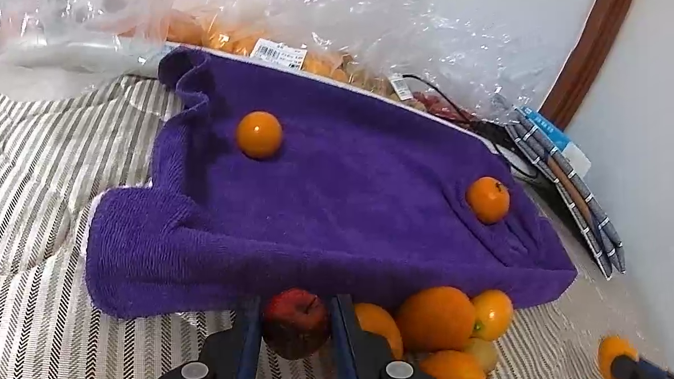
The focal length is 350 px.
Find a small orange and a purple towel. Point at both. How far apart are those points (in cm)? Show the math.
Small orange: at (260, 129), depth ≈ 22.5 cm
Purple towel: at (358, 206), depth ≈ 24.1 cm
Offset across the image ≈ 8.4 cm
Depth offset = 24.1 - 22.5 = 1.6 cm
Distance = √(offset across the image² + depth offset²) = √(8.4² + 1.6²) = 8.6 cm
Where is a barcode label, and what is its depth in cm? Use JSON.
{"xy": [270, 52], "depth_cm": 35.2}
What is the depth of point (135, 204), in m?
0.127
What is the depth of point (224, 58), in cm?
27.4
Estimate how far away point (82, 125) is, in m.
0.212
